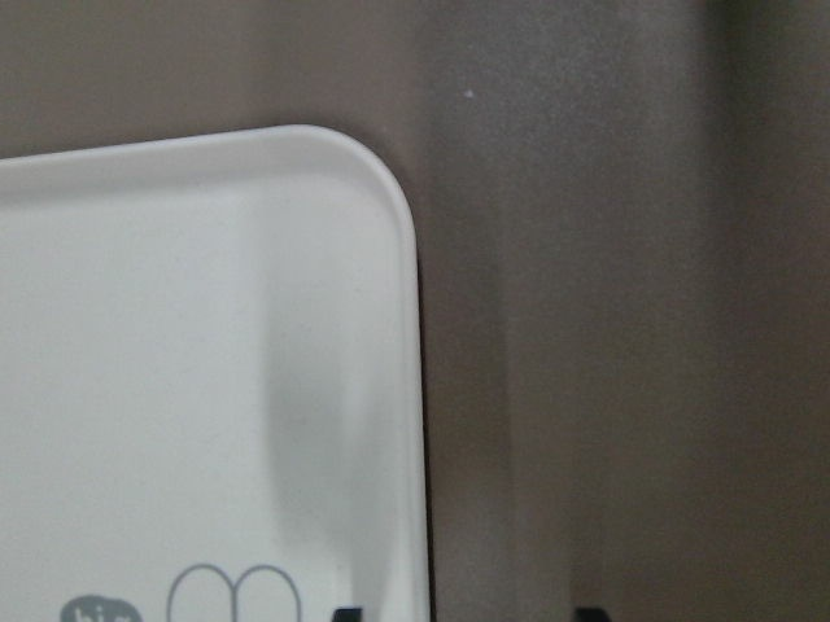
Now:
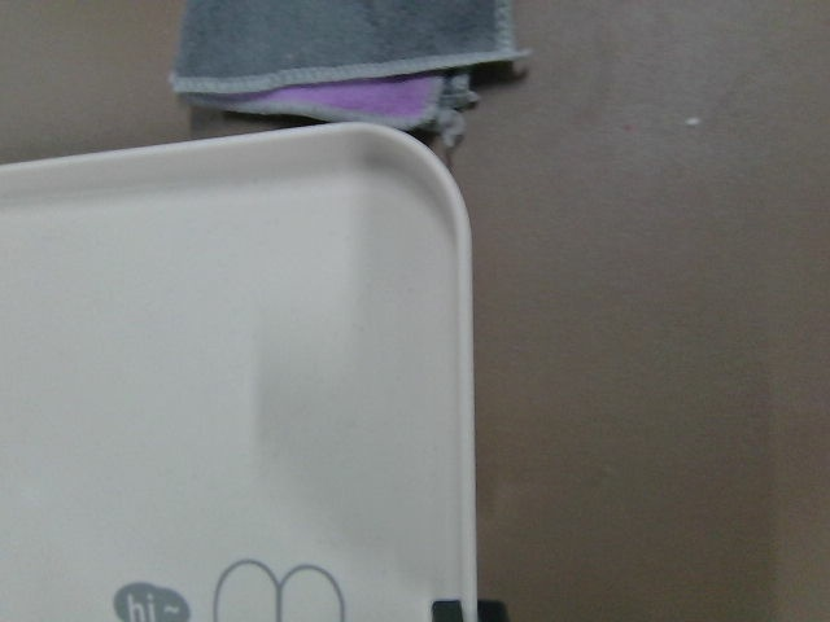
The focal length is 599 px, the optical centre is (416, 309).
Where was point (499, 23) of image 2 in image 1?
out of view
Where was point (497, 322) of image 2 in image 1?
out of view
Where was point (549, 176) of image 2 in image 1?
out of view
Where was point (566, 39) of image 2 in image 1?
out of view
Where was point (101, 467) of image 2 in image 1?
out of view
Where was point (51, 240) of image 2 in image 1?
out of view
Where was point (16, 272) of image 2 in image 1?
out of view
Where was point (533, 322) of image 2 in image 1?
out of view
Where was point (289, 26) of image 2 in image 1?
out of view
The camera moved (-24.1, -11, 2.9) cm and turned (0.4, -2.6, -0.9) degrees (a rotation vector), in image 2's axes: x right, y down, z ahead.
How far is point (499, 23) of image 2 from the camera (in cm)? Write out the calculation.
Match in image 1: out of view, so can't triangulate
Estimated depth: about 20.9 cm
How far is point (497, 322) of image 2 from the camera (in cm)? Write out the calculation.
Match in image 1: out of view, so can't triangulate
Estimated depth: about 20.9 cm
